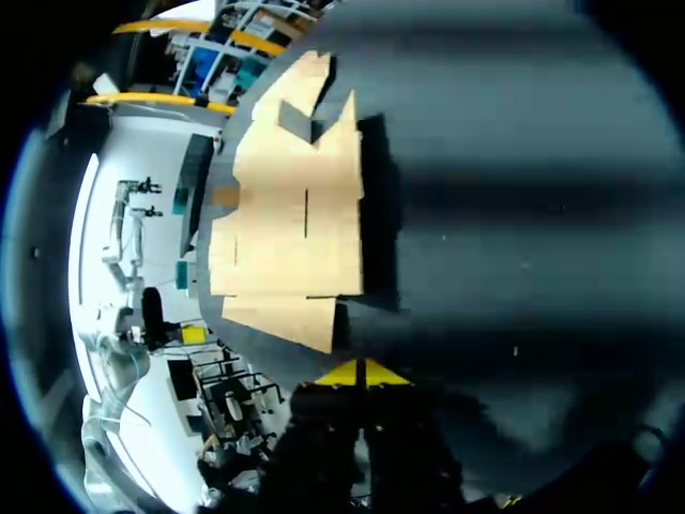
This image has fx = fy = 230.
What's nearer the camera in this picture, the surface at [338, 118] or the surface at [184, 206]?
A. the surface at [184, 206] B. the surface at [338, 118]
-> B
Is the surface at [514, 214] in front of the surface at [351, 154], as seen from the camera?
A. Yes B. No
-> A
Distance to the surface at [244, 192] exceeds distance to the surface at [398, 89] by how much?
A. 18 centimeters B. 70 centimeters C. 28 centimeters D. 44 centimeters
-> A
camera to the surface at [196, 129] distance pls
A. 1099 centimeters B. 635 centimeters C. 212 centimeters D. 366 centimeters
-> C
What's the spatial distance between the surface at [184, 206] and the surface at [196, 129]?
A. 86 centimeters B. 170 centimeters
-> B
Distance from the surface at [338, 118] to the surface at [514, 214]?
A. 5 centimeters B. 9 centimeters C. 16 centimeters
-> C
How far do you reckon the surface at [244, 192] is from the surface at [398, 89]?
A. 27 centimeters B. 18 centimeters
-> A
